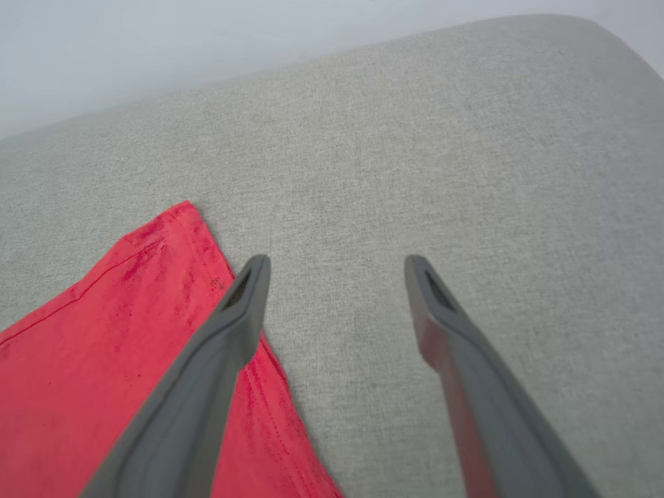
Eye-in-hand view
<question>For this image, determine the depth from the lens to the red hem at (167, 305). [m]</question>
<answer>That's 0.222 m.</answer>
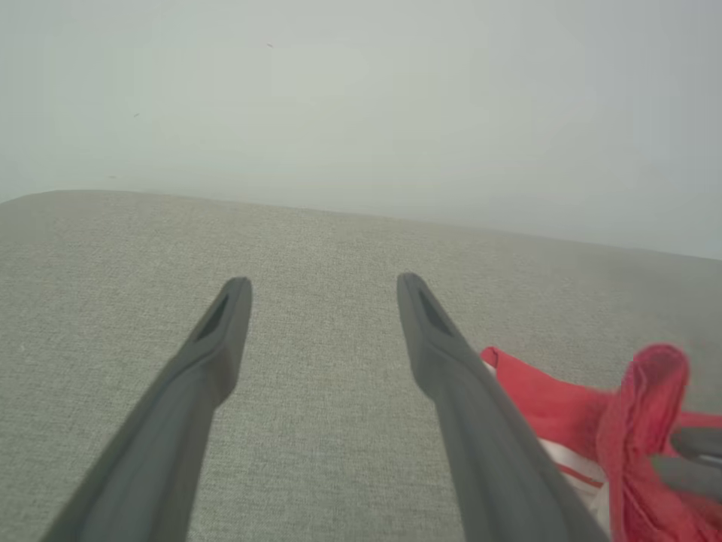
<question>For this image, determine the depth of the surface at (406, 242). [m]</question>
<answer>That's 0.413 m.</answer>
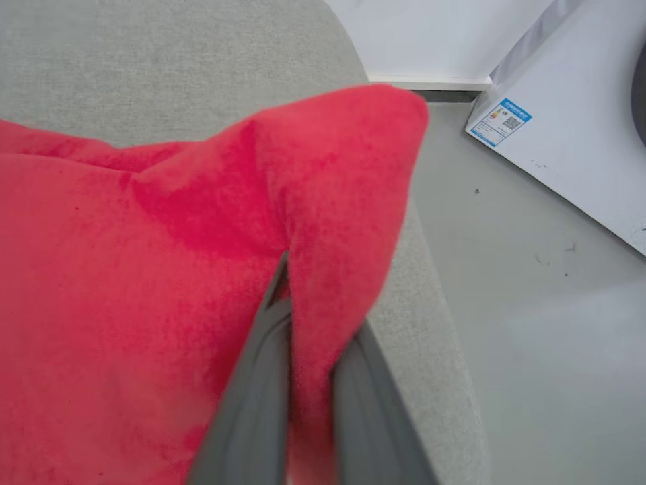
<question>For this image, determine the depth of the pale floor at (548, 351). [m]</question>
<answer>That's 0.585 m.</answer>
